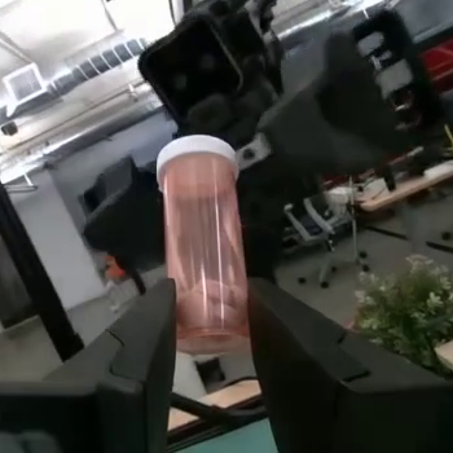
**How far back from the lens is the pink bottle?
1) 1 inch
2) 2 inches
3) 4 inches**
3

